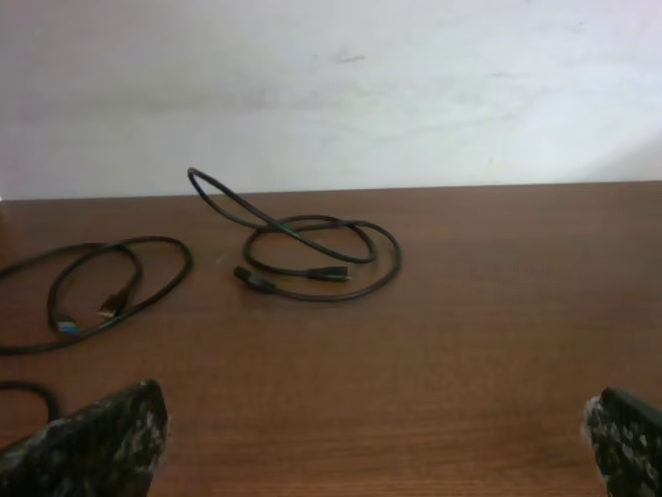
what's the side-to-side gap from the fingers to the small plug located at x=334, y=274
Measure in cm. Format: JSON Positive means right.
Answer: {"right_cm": -5.3}
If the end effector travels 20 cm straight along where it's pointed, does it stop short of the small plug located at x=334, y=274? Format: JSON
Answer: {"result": true}
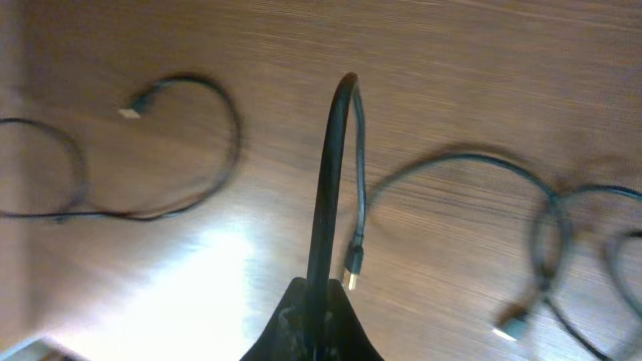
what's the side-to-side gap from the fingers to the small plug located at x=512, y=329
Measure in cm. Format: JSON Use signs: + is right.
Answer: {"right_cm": 17.4}
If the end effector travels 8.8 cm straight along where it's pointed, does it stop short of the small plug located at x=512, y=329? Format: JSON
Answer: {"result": true}
